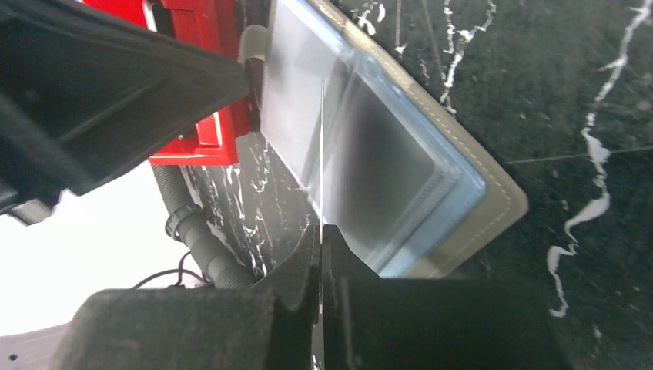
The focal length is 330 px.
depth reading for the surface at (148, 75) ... 135 mm
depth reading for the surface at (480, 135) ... 111 mm
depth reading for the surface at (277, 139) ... 218 mm
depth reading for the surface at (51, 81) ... 119 mm
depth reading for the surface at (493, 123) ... 106 mm
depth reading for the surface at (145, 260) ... 798 mm
